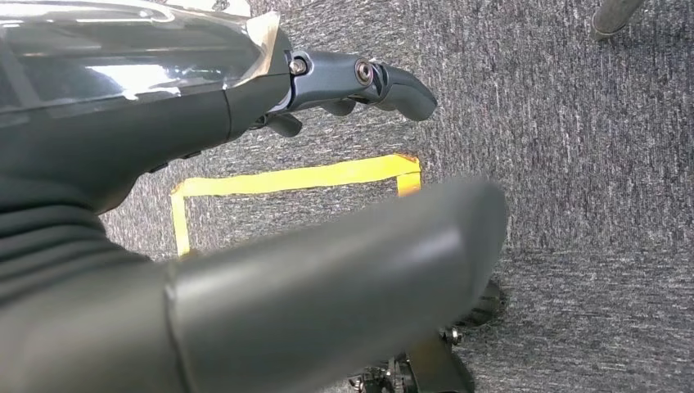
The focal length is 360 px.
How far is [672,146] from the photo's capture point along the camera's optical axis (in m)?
0.268

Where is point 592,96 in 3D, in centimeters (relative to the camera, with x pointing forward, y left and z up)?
(28.3, -19.8, 8.3)

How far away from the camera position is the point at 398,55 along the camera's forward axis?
0.333 m

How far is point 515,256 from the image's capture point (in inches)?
12.43

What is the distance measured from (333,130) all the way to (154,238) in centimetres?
29.2

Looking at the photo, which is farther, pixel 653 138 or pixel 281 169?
pixel 281 169

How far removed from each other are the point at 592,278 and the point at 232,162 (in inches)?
14.86

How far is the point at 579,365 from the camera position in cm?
30.7

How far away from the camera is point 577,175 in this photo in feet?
0.960

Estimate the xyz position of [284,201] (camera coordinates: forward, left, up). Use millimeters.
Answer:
(394, 69, -2)

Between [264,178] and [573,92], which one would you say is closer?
[573,92]

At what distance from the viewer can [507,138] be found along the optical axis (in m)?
0.308

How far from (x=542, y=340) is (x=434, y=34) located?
29.2 cm

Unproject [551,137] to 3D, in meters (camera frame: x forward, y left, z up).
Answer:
(0.296, -0.172, 0.053)

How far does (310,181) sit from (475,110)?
7.00 inches

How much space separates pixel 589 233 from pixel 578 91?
0.387ft

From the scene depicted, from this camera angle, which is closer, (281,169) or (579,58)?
(579,58)

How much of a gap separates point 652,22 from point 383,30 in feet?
0.689

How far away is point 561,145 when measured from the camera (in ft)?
0.966

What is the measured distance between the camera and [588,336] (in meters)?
0.302

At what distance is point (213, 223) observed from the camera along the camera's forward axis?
434 millimetres
